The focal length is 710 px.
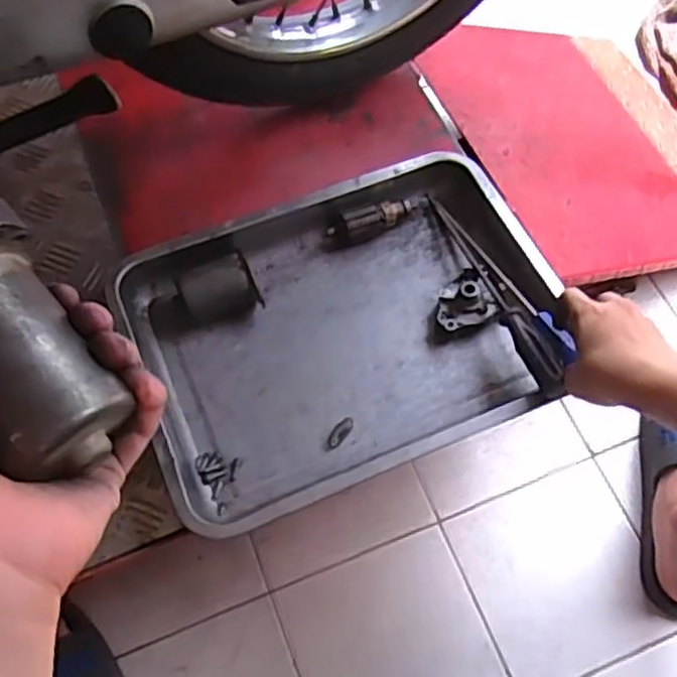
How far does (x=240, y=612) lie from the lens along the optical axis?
746 mm

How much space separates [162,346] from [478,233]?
1.078 feet

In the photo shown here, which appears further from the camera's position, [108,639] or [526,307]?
[108,639]

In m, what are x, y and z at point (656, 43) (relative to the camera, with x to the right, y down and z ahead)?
(0.479, -0.444, 1.073)

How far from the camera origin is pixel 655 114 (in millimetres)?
1009

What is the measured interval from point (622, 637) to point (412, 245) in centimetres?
46.3

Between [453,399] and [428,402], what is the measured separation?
2.4cm

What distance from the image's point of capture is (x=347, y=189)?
0.72 metres

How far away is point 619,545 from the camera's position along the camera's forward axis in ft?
2.57

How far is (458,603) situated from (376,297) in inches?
13.34

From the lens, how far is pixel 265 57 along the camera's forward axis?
2.268ft

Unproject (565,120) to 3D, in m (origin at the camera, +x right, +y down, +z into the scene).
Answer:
(0.293, -0.281, 0.917)

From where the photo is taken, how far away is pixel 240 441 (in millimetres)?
631

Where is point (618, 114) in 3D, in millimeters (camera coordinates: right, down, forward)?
(386, -309, 981)

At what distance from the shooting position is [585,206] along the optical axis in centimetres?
82.5

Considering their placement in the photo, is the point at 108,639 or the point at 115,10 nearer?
the point at 115,10

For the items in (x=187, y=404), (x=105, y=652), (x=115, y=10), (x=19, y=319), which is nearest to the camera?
(x=19, y=319)

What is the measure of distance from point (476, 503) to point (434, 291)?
256mm

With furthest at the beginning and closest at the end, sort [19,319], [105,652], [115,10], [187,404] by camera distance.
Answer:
1. [105,652]
2. [187,404]
3. [115,10]
4. [19,319]

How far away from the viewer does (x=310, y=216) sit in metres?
0.73

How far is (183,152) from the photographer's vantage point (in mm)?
793

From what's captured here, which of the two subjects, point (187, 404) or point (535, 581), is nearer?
point (187, 404)

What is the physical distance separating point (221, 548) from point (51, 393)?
1.894ft
